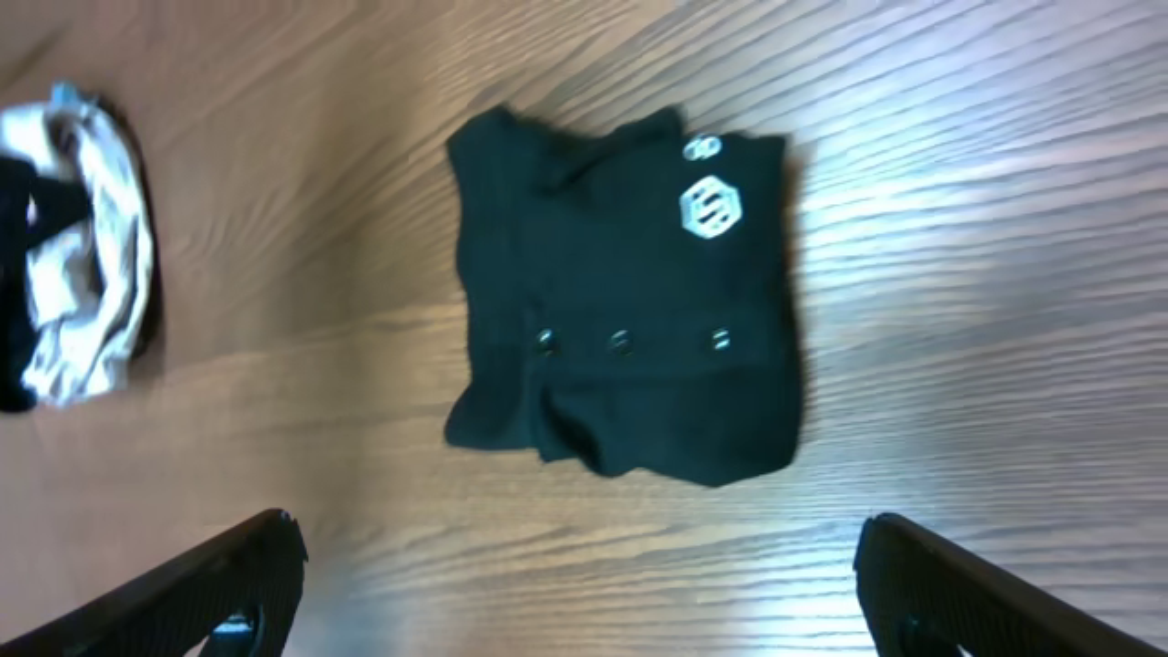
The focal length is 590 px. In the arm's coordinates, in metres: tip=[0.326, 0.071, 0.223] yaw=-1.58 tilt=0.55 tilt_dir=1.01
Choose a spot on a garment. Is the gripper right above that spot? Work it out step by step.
Garment: at (623, 267)
Going straight down, the gripper lands at: (780, 350)
Gap right in the picture ≈ -0.063 m
Gap up in the picture ≈ 0.034 m
Picture right, in the arm's axes = (cos(yaw), sin(yaw)) = (cos(-1.58), sin(-1.58)) = (-0.009, -1.000)
Picture up, in the arm's axes = (-sin(yaw), cos(yaw)) = (1.000, -0.009)
Move = gap right × picture right + gap up × picture up = -0.063 × (-0.009, -1.000) + 0.034 × (1.000, -0.009) = (0.035, 0.063) m
Goal = tip + move = (0.326, 0.071) + (0.035, 0.063) = (0.361, 0.134) m
Distance to move = √(0.035² + 0.063²) = 0.072 m
Lined up (within 0.02 m)? 0.072 ≥ 0.02, so no
